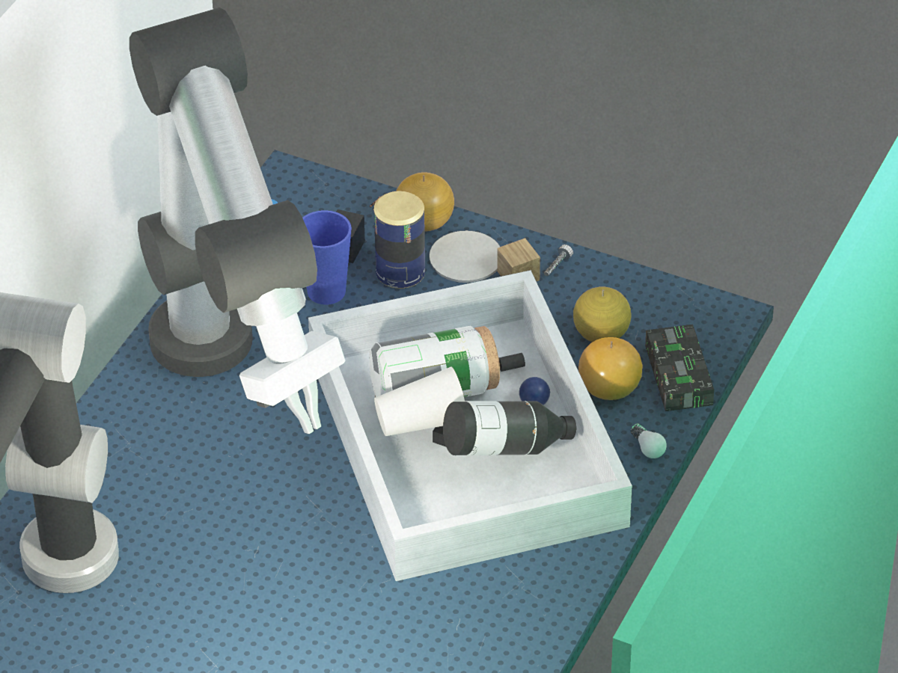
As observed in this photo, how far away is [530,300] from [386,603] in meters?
0.50

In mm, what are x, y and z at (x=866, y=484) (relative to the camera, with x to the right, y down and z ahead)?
(533, 189, 3970)

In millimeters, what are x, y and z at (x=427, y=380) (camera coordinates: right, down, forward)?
(-27, 55, 3867)

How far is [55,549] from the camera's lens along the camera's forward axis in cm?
374.0

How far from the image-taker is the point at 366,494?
384.6 cm

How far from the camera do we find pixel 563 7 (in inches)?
233.88

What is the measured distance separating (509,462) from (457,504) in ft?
0.32

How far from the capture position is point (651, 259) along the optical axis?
5.43m

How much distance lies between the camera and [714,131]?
5678 millimetres

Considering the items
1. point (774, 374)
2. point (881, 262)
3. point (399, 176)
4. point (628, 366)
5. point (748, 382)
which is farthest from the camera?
point (399, 176)

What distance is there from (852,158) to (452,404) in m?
1.98

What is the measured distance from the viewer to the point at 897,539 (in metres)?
4.96

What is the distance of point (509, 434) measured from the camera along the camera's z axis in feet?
12.54

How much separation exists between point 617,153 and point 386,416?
1.88m

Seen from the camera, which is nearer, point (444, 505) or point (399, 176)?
point (444, 505)

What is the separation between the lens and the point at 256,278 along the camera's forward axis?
11.591 ft

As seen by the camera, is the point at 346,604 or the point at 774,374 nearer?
the point at 774,374
